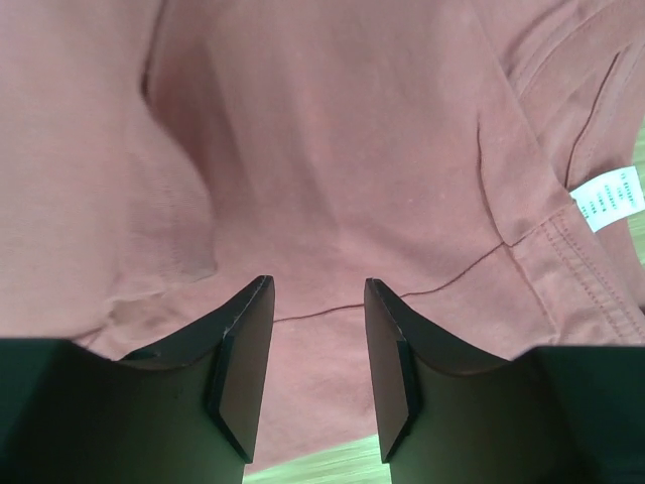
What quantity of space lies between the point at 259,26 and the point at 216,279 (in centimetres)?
11.4

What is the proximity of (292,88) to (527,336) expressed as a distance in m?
0.179

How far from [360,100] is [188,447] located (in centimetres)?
13.9

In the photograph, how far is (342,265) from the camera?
19.4 centimetres

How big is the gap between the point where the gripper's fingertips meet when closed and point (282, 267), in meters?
0.048

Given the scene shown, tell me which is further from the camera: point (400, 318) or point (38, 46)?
point (38, 46)

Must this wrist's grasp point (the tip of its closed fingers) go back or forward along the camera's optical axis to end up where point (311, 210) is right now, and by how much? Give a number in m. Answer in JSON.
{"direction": "forward", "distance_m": 0.032}

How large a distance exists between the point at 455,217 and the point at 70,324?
7.91 inches

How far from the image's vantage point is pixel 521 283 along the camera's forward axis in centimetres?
20.4

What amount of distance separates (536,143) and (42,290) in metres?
0.243

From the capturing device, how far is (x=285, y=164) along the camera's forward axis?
0.566 feet

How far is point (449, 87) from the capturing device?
162mm

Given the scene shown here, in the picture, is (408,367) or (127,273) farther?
(127,273)

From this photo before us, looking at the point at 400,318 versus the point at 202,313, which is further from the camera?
the point at 202,313

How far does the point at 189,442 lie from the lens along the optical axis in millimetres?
65

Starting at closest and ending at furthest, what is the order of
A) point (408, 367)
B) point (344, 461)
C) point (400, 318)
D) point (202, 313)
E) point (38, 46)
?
point (408, 367)
point (400, 318)
point (38, 46)
point (202, 313)
point (344, 461)

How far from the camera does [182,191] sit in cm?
15.8

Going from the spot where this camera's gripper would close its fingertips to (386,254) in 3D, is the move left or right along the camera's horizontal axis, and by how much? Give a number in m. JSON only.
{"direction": "right", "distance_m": 0.033}

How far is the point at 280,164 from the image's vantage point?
0.172m

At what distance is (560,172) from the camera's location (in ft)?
0.589

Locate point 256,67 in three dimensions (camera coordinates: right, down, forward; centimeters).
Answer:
(-2.7, -6.9, 15.6)

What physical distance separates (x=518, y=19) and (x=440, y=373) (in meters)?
0.154

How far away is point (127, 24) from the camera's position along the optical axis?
0.148 metres

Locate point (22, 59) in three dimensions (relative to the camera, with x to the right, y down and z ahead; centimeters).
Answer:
(-11.6, -7.0, 15.1)

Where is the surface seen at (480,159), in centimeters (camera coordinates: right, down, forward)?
(7.0, -3.7, 17.6)

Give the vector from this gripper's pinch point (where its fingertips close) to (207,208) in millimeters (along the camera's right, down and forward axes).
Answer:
(-44, -31, 9)

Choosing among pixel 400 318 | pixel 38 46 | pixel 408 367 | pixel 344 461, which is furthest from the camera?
pixel 344 461
